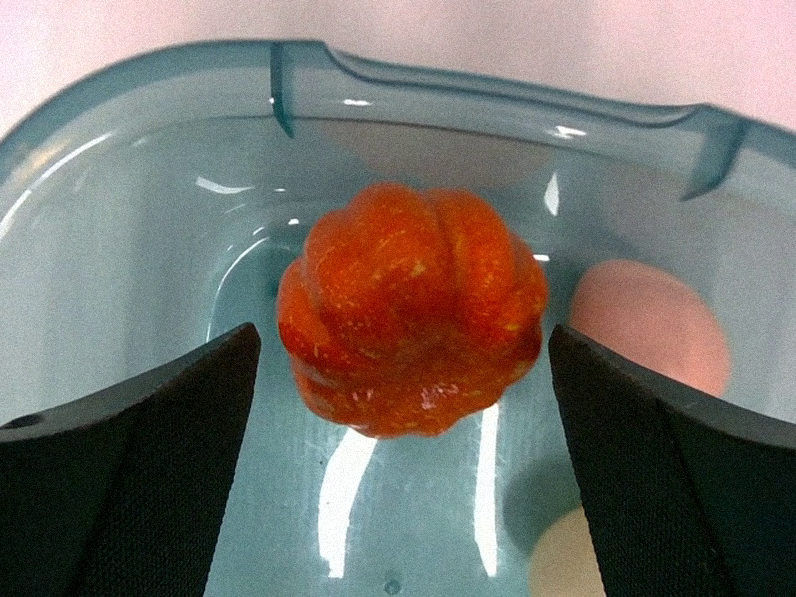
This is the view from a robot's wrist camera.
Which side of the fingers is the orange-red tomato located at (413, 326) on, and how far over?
Right: 4 millimetres
